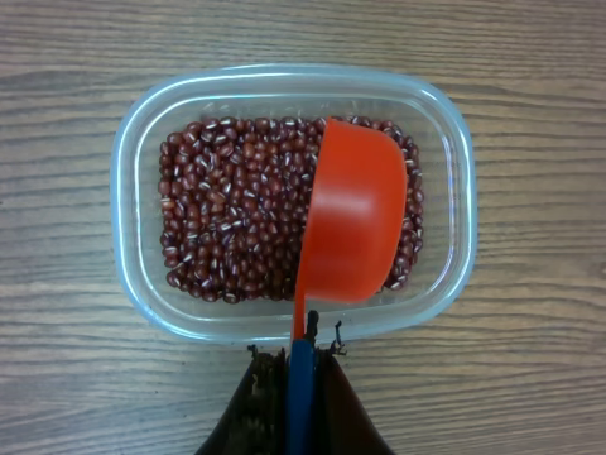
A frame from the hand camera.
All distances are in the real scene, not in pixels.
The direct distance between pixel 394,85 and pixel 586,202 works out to 18.8 cm.
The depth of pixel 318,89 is 18.1 cm.
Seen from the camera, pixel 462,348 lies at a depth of 26.7 cm.
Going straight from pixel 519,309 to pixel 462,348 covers 4.8 cm.
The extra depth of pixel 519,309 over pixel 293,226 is 5.7 cm.
